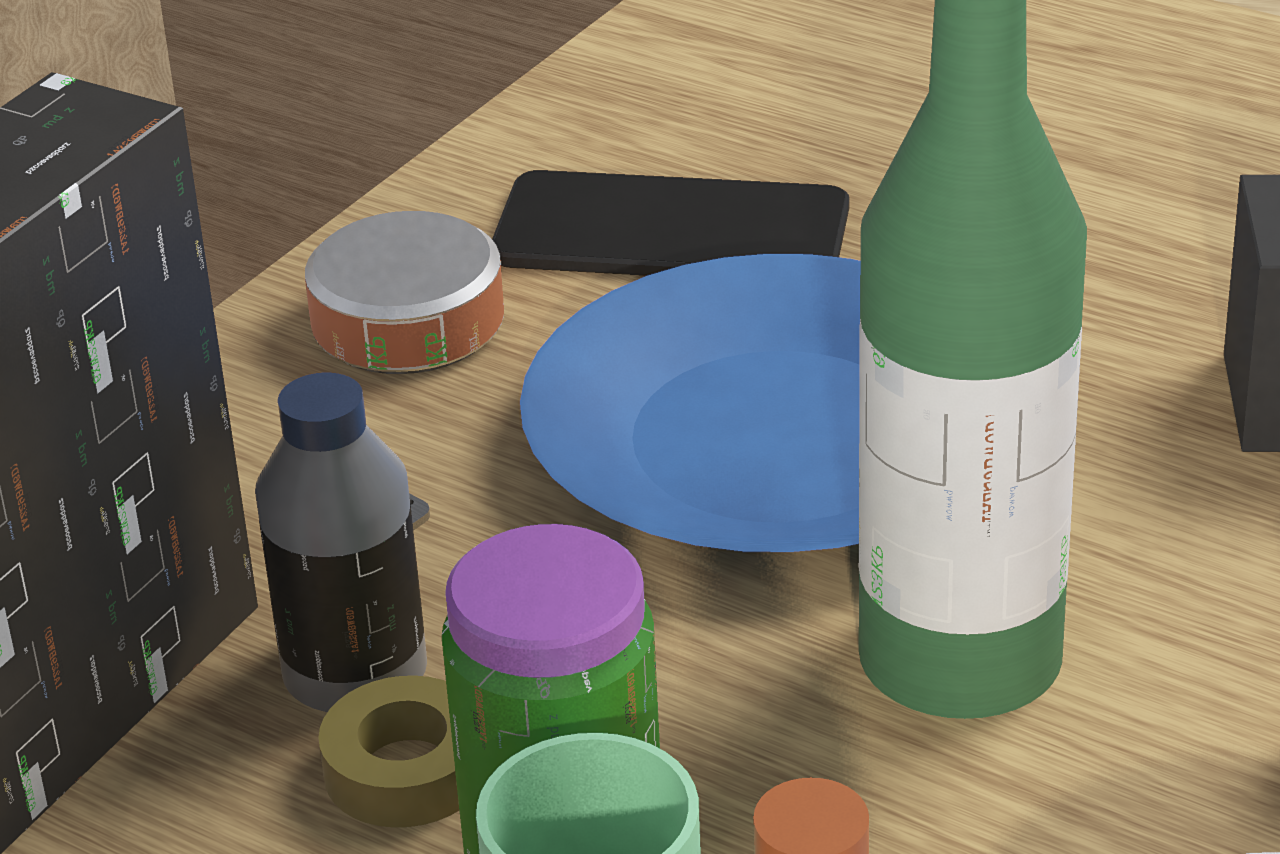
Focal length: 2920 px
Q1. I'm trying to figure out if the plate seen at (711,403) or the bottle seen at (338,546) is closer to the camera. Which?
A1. The bottle

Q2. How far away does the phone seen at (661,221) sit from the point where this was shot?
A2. ~1.3 m

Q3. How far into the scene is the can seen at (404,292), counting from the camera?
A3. ~1.2 m

